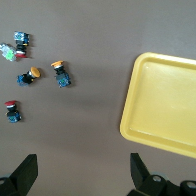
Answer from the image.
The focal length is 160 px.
lateral correction for the yellow tray near (134, 122)	Right.
